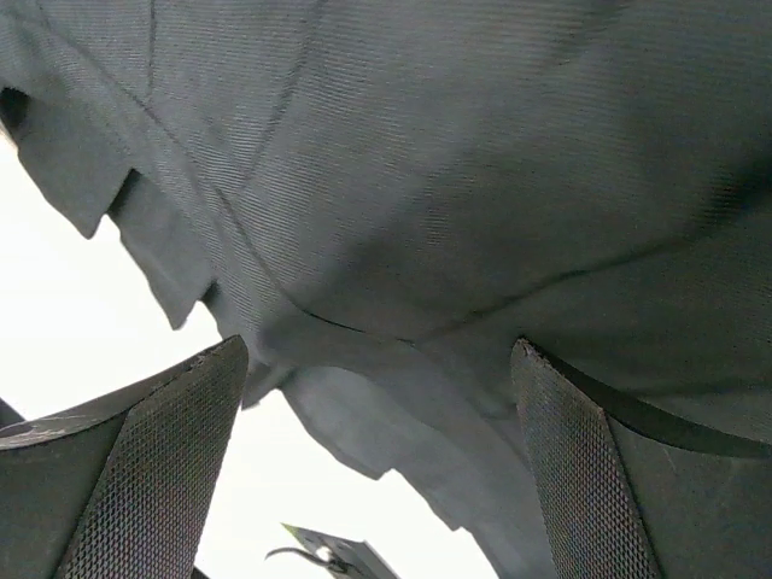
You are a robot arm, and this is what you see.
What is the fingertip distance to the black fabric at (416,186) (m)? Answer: I estimate 0.052 m.
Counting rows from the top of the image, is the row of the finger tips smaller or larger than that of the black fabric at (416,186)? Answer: The row number is larger for the finger tips.
